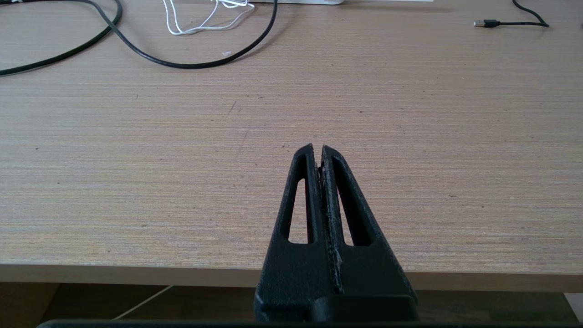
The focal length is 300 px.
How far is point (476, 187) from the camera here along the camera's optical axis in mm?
254

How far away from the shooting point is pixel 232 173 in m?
0.259

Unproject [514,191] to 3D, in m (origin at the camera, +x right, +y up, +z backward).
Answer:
(0.192, -0.021, -0.254)

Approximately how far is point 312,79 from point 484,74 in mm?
212

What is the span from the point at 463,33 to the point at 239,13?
317mm

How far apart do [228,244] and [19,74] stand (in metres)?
0.311

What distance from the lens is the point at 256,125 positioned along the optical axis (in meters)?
0.289

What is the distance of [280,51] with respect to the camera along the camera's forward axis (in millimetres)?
362

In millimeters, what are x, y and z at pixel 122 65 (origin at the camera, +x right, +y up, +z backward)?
(-190, 114, -336)

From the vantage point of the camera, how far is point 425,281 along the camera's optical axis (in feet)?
0.709

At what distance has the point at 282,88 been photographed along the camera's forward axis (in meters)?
0.321

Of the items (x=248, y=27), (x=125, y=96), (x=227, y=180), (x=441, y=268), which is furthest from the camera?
(x=248, y=27)

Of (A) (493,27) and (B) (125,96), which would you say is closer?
(B) (125,96)

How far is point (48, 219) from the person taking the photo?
0.233 metres

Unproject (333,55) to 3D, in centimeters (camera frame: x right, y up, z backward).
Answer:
(5.1, 13.5, -36.2)

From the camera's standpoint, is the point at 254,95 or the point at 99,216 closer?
the point at 99,216

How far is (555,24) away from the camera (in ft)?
1.480

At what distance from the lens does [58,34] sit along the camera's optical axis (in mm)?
369

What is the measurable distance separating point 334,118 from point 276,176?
8.7 centimetres

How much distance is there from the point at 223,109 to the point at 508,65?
0.356m

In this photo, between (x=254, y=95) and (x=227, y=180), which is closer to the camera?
(x=227, y=180)

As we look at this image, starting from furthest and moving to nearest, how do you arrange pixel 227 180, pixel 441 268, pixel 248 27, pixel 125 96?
pixel 248 27, pixel 125 96, pixel 227 180, pixel 441 268

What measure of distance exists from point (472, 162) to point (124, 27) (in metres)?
0.437
